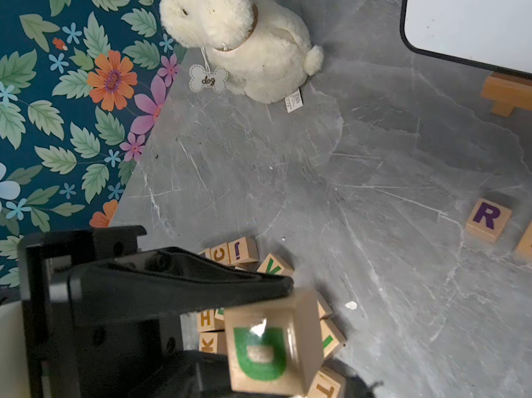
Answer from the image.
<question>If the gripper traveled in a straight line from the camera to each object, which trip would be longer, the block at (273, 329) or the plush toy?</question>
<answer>the plush toy</answer>
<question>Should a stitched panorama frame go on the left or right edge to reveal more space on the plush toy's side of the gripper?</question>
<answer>left</answer>
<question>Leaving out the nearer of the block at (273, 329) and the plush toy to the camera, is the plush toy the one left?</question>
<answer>yes</answer>
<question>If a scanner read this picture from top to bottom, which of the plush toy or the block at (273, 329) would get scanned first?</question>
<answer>the plush toy</answer>
